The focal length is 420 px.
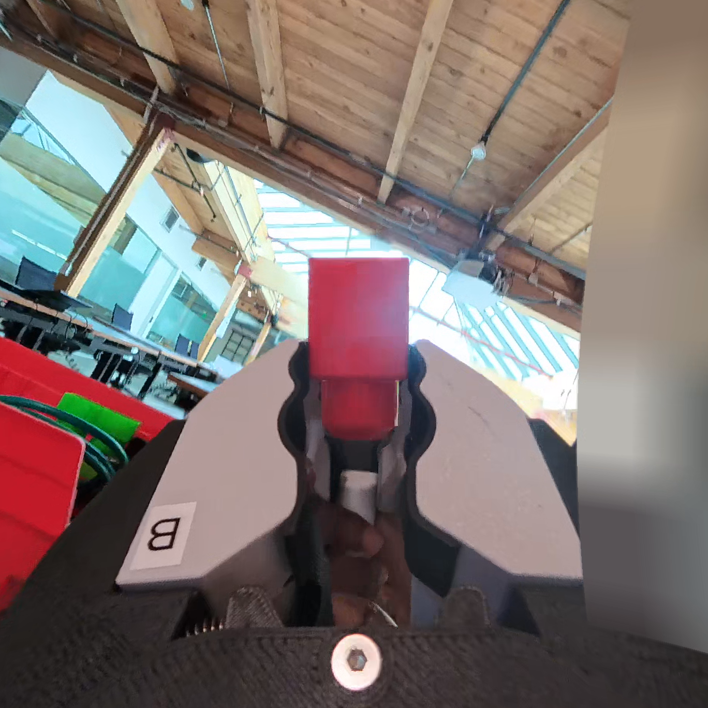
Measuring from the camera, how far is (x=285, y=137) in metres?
4.57

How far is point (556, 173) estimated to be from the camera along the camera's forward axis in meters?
3.12

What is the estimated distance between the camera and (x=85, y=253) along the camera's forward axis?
14.175 feet

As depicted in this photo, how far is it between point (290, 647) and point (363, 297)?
0.300 ft

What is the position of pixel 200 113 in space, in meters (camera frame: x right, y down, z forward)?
(-1.605, -2.504, 4.557)

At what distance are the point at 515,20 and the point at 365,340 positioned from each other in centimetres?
328.0

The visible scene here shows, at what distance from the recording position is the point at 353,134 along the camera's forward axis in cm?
417.7

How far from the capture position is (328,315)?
4.88 inches

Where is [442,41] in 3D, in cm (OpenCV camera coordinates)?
(60.1, -208.2, 290.7)

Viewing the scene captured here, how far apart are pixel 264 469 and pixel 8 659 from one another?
0.139 feet

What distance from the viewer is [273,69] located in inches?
142.14

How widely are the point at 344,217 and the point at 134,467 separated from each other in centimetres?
468.6

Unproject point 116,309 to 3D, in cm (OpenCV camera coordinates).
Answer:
(-258.9, -46.3, 464.1)

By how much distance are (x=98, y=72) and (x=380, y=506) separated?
579.8 centimetres

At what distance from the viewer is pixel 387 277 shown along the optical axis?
0.12 meters

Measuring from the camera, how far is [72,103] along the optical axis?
196.14 inches

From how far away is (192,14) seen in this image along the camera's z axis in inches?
145.74
